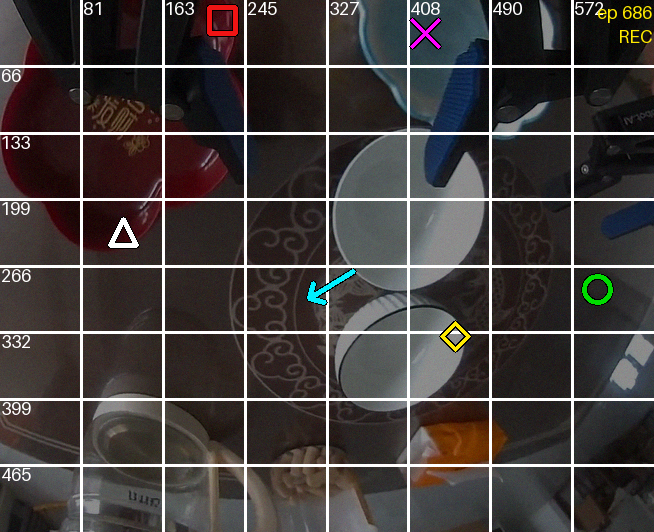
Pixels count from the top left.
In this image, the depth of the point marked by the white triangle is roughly 0.186m.
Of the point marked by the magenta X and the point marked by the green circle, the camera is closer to the point marked by the magenta X.
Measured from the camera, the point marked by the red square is 0.149m away.
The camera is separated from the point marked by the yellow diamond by 0.266m.
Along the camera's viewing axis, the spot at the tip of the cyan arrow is 0.286m out.
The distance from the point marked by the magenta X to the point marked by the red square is 0.153m.
